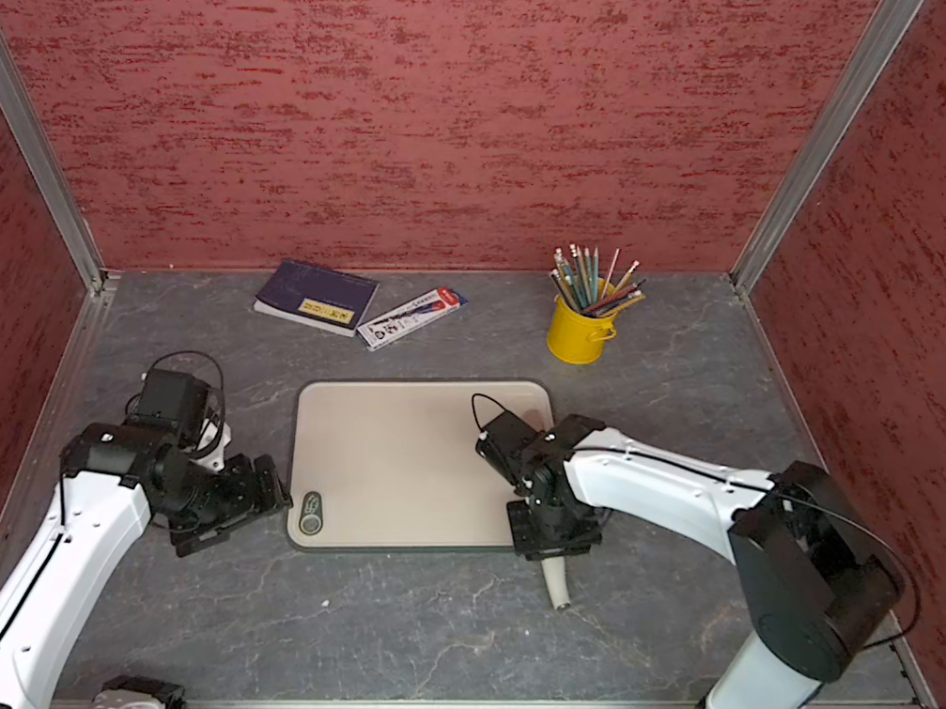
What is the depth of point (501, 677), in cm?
81.3
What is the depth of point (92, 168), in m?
1.101
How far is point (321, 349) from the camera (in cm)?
112.8
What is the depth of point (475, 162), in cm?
108.4
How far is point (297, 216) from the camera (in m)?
1.173
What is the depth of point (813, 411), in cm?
108.6
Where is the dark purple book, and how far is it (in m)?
(308, 296), 1.187 m
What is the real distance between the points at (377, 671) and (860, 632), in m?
0.525
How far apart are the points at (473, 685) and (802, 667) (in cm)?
41.5
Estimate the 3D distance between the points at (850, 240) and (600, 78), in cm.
44.2
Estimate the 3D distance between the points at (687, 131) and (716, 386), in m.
0.403
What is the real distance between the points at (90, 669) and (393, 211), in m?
0.798
